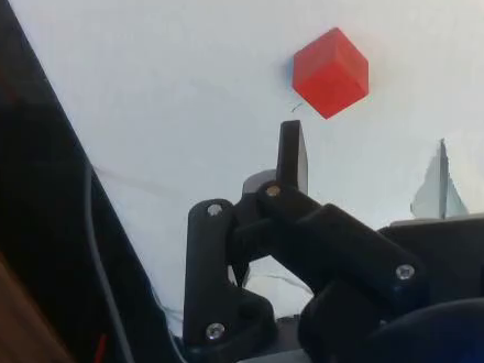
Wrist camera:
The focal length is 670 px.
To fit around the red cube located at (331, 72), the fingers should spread 0.067 m.
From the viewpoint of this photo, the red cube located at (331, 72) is 0.572 m away.
